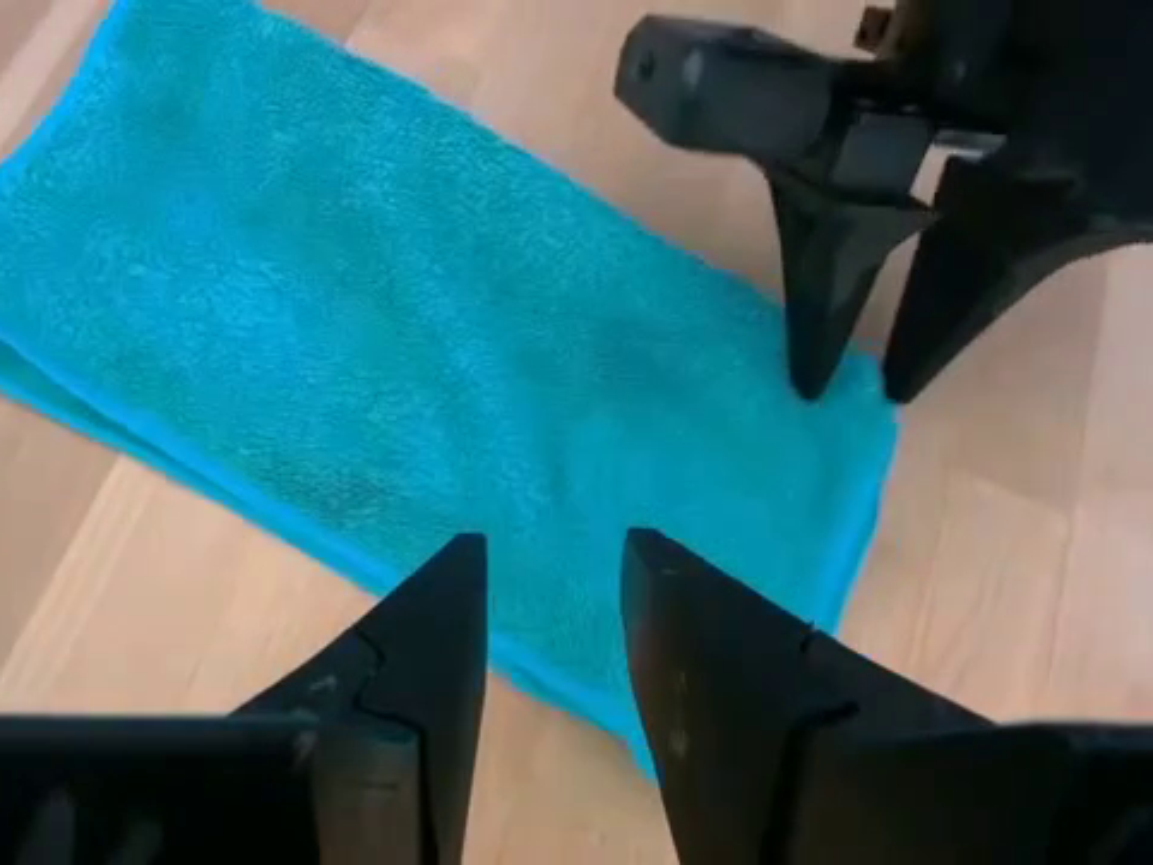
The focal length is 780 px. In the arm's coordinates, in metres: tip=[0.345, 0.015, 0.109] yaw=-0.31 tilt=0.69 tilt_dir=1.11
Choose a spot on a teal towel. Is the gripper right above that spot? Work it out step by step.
Teal towel: pixel (263, 272)
Going straight down, the gripper lands at: (465, 642)
Offset right in the image ≈ -0.065 m
Offset up in the image ≈ 0.111 m
Image right, in the arm's axes = (cos(yaw), sin(yaw)) = (cos(-0.31), sin(-0.31)) = (0.952, -0.305)
Image up, in the arm's axes = (-sin(yaw), cos(yaw)) = (0.305, 0.952)
Move = offset right × image right + offset up × image up = -0.065 × (0.952, -0.305) + 0.111 × (0.305, 0.952) = (-0.028, 0.125) m
Goal = tip + move = (0.345, 0.015) + (-0.028, 0.125) = (0.317, 0.140) m
Distance to move = √((-0.028)² + 0.125²) = 0.128 m
Lined up (within 0.02 m)? 0.128 ≥ 0.02, so no
